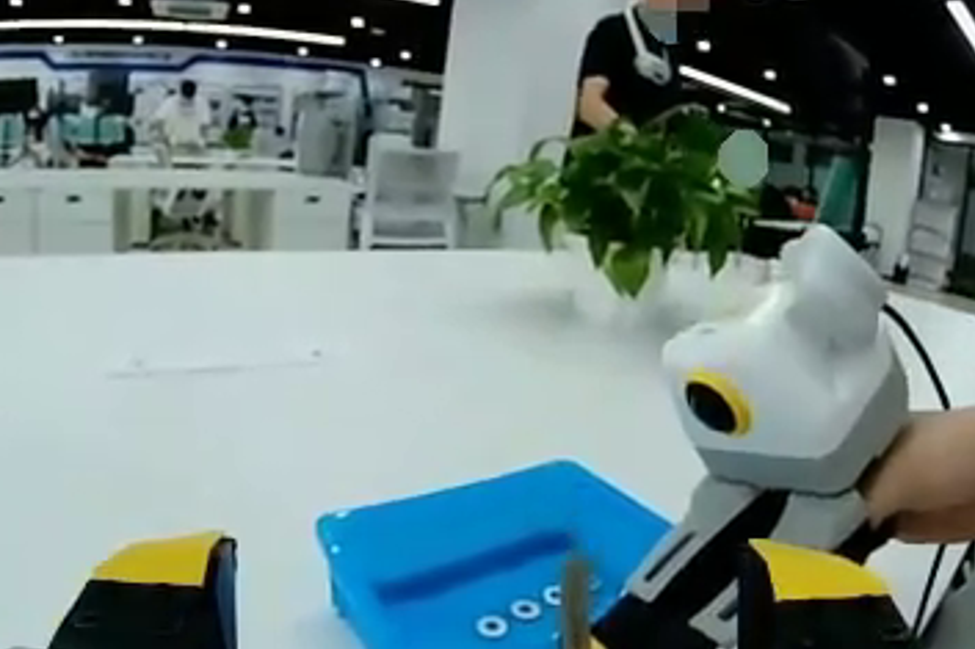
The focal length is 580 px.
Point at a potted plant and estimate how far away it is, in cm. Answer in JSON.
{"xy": [631, 194], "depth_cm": 71.2}
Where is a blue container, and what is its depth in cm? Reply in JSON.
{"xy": [440, 573], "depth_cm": 29.3}
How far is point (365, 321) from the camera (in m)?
0.756
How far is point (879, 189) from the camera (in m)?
4.928
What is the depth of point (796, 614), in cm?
7.6
